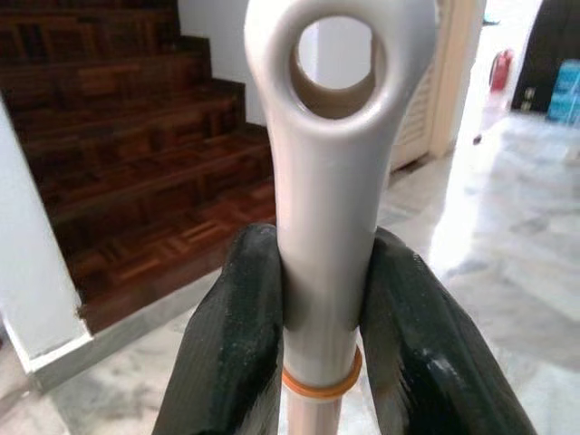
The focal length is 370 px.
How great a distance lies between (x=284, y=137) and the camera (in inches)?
2.47

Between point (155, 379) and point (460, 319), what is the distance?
3.275 feet

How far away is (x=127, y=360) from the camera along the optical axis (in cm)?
95.7

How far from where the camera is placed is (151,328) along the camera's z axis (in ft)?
3.398

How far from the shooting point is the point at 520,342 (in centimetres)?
99.9

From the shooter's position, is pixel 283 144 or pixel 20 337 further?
pixel 20 337

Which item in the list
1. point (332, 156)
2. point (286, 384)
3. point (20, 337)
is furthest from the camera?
point (20, 337)

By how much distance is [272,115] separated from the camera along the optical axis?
6.2cm

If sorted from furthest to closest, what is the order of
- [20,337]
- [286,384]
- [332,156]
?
1. [20,337]
2. [286,384]
3. [332,156]

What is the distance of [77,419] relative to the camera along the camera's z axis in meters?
0.827

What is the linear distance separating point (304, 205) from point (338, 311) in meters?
0.029

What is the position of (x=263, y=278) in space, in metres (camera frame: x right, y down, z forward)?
(-0.006, 0.012, 0.070)

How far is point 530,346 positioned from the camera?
98.7 cm

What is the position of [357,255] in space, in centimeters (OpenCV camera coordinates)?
(1.3, 0.8, 7.4)

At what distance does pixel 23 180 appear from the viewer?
72.0cm

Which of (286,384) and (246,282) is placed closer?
(246,282)

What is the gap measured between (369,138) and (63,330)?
1021mm

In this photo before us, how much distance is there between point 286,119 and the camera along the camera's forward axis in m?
0.060

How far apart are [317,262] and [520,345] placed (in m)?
1.148

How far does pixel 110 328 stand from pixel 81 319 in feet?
0.257

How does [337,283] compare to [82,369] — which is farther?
[82,369]

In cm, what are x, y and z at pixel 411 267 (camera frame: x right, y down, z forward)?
(2.4, 1.0, 7.5)

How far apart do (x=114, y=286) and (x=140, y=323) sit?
5.23 inches
